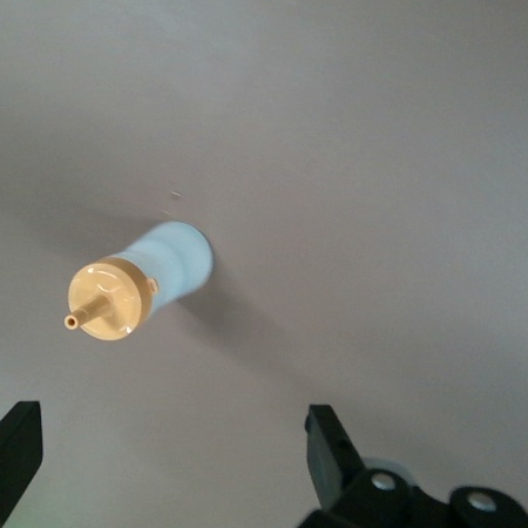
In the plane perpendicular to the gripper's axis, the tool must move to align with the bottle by 4.2 centimeters left and 2.0 centimeters up.
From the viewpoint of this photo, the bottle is 29.0 centimeters away.
